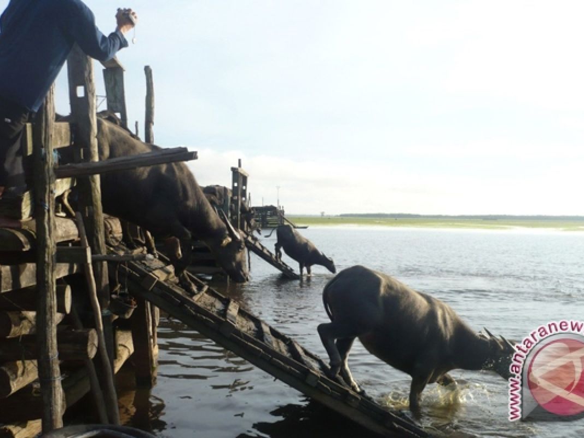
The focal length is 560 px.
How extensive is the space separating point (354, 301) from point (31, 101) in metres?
5.07

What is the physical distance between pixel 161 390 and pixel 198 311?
2.33 metres

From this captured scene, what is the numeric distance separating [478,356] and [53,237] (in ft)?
21.8

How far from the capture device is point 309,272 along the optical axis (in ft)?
86.3

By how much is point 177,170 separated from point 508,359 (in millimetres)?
5930

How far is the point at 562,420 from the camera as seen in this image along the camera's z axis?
8.45 metres

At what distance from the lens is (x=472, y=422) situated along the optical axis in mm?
8019

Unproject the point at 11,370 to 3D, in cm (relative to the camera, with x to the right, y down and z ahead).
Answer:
(-237, 128, 479)

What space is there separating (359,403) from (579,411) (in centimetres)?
448

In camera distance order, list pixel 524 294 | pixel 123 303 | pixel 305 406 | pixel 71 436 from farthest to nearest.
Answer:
pixel 524 294, pixel 305 406, pixel 123 303, pixel 71 436

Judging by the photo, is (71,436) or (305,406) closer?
(71,436)

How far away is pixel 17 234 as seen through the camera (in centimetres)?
432

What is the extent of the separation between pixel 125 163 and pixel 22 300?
1523mm

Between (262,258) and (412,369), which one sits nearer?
(412,369)

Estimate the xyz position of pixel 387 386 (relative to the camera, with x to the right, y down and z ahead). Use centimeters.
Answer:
(161, 283, 946)

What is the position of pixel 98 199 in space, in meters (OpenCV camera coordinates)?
(-2.01, -0.21, 5.88)

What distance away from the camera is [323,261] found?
87.9 ft

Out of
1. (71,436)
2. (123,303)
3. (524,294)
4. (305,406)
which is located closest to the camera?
(71,436)

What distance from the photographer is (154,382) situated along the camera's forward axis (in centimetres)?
870

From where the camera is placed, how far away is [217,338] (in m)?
6.94

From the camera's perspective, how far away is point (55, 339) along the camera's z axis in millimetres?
4486

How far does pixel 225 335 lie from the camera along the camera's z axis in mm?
6851
